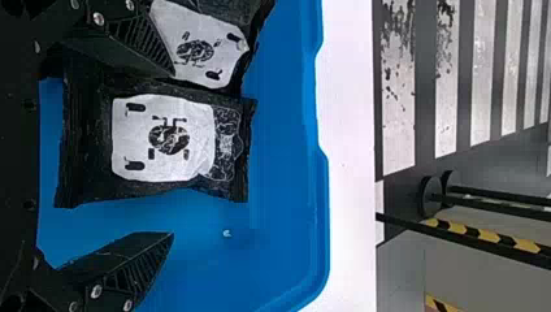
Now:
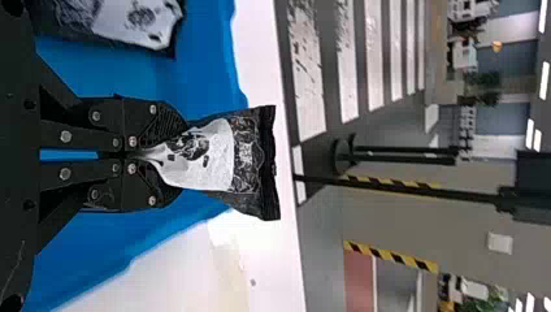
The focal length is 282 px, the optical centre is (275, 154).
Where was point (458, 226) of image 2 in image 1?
out of view
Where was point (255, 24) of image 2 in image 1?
[347, 52]
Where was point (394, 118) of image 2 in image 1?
[503, 157]
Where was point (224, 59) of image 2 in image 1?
[301, 103]
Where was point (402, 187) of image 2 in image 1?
[518, 252]
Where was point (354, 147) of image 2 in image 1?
[448, 187]
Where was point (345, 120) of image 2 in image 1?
[438, 154]
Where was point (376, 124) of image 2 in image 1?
[478, 162]
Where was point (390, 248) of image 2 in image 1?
out of view
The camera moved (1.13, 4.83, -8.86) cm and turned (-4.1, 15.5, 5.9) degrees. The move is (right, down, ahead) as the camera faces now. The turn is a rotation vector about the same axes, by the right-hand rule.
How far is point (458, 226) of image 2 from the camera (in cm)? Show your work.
Match in image 1: out of view, so can't triangulate
Depth: about 202.8 cm
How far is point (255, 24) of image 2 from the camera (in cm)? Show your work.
Match in image 1: (347, 52)
Lens distortion: small
Without the rotation = (347, 52) rotated by (4.1, -15.5, -5.9) degrees = (258, 29)
Disparity in y = 29 - 24 = 5 px, too small to triangulate
Depth: about 43.0 cm
